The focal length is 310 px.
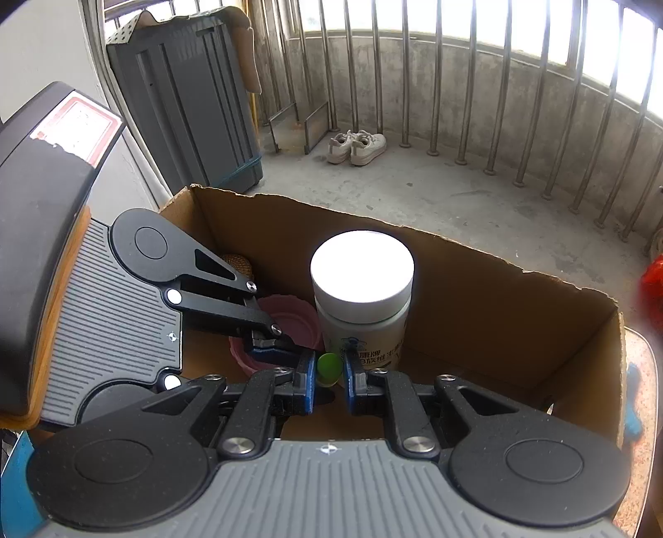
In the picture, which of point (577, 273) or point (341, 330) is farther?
point (577, 273)

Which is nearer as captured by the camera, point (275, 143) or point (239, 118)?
point (239, 118)

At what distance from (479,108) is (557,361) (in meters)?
1.346

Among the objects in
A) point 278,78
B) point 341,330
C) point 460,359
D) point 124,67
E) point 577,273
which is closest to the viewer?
point 341,330

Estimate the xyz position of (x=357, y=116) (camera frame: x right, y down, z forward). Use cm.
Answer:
(15.4, -91.4, 154.7)

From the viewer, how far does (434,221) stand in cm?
106.9

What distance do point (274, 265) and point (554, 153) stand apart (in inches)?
54.38

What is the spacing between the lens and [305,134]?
1.419 metres

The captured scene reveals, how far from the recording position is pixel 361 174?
4.273 feet

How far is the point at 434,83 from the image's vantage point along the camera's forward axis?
1160mm

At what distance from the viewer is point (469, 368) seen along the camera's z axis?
0.218 metres

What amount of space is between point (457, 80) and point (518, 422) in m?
1.466

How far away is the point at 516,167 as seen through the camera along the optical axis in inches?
46.53

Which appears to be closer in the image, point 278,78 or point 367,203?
point 367,203

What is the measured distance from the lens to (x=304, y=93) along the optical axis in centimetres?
155.6

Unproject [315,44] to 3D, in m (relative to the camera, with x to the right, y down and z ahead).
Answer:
(-0.076, -1.278, 1.319)

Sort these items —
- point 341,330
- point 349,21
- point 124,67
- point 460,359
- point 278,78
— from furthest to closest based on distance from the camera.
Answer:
point 278,78 > point 349,21 > point 124,67 > point 460,359 > point 341,330

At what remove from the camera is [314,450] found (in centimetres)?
5.8

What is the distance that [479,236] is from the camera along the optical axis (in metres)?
1.003

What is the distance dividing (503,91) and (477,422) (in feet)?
4.613

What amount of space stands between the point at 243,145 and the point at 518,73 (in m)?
1.160

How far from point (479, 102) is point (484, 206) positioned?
48.9cm

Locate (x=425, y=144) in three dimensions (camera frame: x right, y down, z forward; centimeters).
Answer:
(49.0, -70.0, 142.9)
